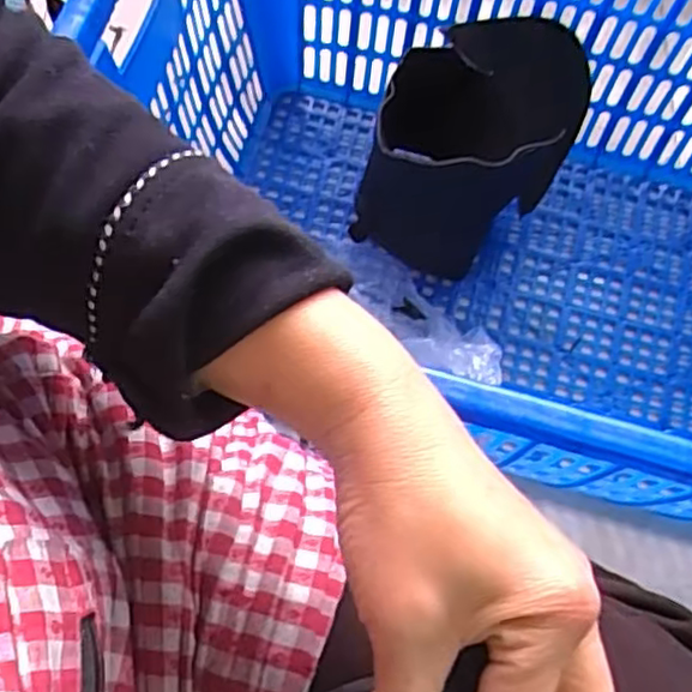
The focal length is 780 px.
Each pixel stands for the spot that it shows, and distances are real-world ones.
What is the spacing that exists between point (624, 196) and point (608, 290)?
0.423 feet

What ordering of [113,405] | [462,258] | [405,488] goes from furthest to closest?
[462,258] > [113,405] > [405,488]

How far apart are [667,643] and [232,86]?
27.79 inches

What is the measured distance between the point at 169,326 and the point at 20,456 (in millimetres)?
105

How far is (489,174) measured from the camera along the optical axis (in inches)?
31.29

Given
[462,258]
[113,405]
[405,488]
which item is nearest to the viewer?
[405,488]

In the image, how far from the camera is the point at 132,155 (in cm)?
26.5

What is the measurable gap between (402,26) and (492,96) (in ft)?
0.514

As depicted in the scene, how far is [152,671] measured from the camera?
321 mm

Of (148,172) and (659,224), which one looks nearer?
(148,172)

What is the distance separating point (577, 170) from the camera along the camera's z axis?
952 mm

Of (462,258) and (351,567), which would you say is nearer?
(351,567)

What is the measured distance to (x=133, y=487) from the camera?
1.137 ft

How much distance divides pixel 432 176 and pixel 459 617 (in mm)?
637

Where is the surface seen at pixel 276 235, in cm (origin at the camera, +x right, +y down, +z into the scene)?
(-2.3, -3.6, 25.3)

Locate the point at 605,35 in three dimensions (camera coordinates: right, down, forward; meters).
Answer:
(0.273, -0.327, 0.819)

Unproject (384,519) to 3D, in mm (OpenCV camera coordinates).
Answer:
(12, 53, 239)

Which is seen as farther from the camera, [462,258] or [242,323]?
[462,258]

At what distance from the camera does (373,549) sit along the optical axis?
0.786 ft

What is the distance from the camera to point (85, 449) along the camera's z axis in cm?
36.1

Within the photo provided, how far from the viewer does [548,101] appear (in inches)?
32.89

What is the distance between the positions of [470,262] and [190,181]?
2.159ft

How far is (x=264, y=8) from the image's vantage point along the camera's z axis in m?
0.863
